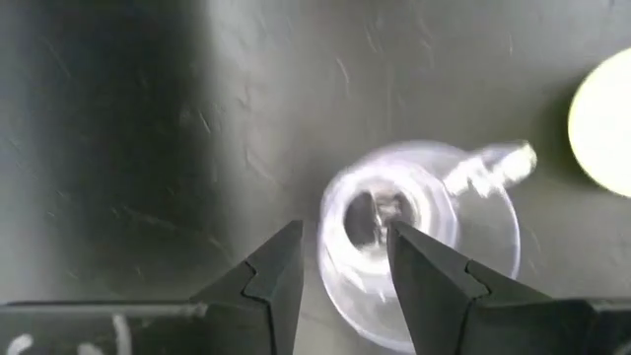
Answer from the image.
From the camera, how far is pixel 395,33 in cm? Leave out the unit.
20.0
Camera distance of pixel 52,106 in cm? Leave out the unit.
20.0
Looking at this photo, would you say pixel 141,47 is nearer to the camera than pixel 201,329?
no
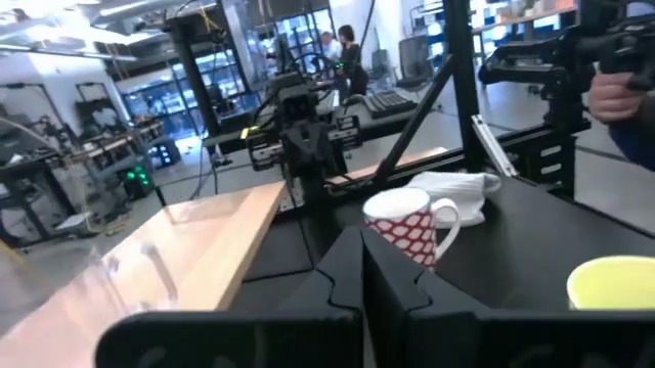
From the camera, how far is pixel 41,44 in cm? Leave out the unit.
408.7
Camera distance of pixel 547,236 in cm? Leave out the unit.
44.1
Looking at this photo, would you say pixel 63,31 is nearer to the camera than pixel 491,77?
no
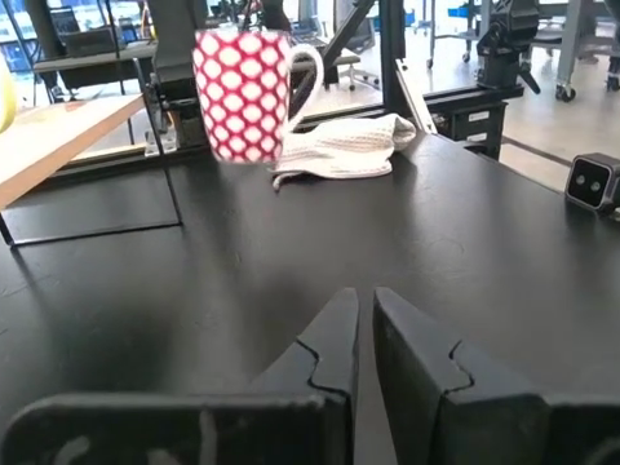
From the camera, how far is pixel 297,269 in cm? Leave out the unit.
38.7
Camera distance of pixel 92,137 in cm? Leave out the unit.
33.1
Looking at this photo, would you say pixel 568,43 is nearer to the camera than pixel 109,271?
no
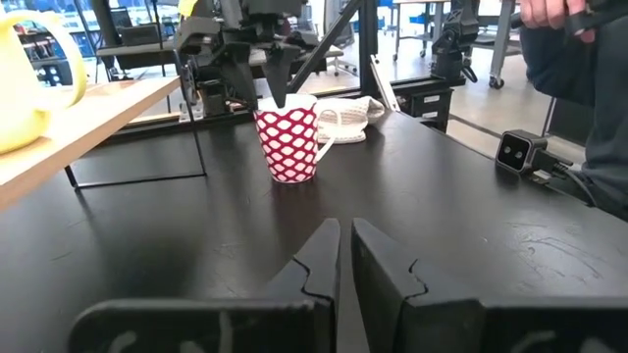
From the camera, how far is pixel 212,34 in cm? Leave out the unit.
33.5
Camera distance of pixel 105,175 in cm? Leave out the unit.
52.5
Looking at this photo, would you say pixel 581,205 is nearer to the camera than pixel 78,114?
no
